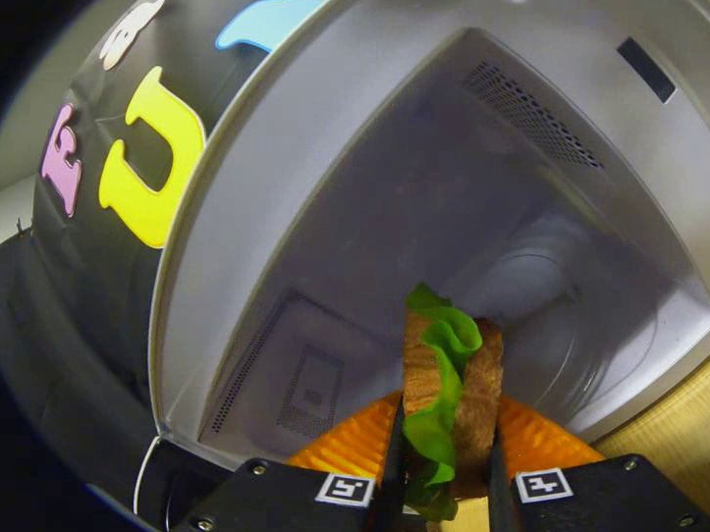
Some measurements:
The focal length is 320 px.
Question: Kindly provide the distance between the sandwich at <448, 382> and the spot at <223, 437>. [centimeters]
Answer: 15.1 centimeters.

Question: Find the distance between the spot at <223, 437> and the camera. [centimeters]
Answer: 15.5 centimeters.

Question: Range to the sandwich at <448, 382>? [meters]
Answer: 0.094 meters.

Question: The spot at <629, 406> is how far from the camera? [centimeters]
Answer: 10.2 centimeters.

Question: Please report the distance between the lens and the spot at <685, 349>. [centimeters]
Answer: 8.0 centimeters.

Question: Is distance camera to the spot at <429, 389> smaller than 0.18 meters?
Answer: Yes.

